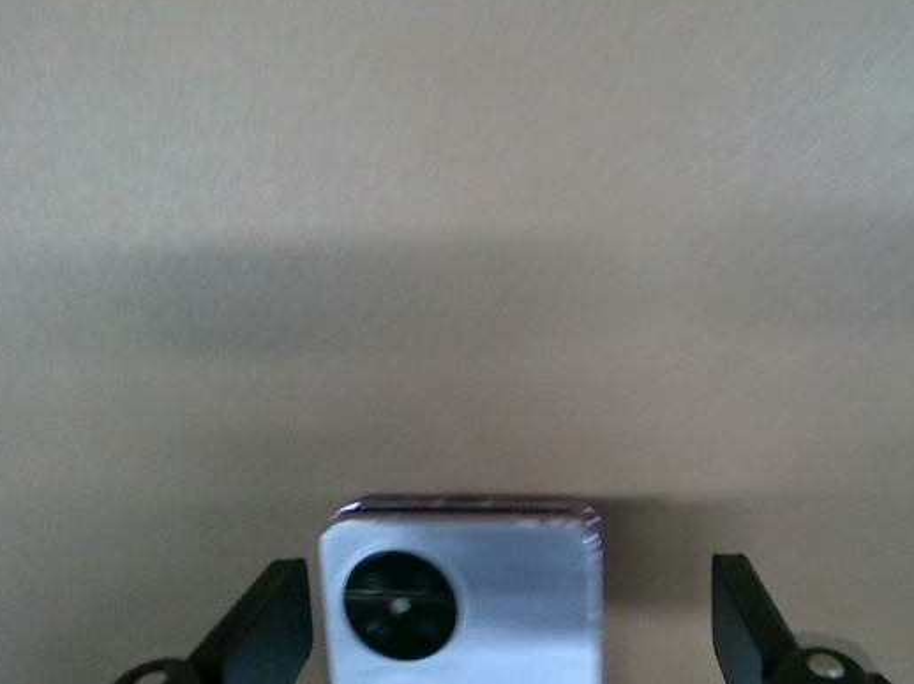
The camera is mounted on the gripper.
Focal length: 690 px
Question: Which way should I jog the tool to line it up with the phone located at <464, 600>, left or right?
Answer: left

